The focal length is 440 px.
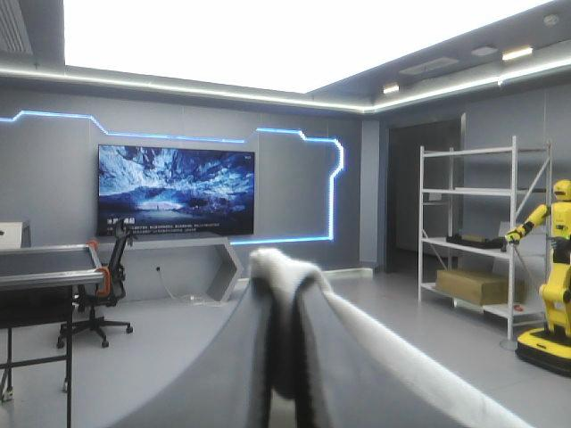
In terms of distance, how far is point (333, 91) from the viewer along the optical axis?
653.9cm

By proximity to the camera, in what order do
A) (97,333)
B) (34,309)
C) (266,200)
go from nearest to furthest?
(34,309)
(97,333)
(266,200)

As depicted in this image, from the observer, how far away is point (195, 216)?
597.3 centimetres

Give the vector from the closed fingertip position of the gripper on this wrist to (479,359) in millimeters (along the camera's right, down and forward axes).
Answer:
(1576, 1311, 3440)

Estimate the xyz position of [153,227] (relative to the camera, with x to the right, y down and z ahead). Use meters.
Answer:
(-1.672, 0.466, 5.739)

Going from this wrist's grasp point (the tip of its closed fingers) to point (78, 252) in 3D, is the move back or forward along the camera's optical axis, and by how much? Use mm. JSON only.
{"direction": "forward", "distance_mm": 3028}

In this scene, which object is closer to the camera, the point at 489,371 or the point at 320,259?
the point at 489,371

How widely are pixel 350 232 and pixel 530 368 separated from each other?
3.490m

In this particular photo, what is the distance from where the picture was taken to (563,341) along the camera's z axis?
11.927 ft

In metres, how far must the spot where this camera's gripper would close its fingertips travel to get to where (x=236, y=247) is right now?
5.992

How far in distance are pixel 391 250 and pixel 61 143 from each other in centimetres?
492.3

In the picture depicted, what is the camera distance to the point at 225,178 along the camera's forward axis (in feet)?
20.268

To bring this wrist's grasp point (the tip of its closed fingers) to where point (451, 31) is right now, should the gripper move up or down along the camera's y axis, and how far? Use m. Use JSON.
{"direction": "up", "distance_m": 1.251}

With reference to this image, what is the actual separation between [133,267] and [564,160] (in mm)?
5007

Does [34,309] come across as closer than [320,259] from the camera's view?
Yes

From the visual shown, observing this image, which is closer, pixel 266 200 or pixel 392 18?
pixel 392 18

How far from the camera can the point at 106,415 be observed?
2.945 metres

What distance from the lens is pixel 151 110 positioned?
601.0cm

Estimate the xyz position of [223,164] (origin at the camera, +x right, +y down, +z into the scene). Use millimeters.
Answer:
(-820, -388, 6186)

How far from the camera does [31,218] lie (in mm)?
5272

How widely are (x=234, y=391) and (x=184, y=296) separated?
6047 mm

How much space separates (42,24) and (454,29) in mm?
3468

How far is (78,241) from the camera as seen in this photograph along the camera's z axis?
17.863 feet

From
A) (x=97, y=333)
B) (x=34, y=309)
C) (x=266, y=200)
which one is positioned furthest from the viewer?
(x=266, y=200)

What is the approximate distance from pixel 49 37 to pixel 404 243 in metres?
5.274

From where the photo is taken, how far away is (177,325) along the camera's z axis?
15.465 ft

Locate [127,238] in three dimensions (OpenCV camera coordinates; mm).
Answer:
(-1824, 549, 5225)
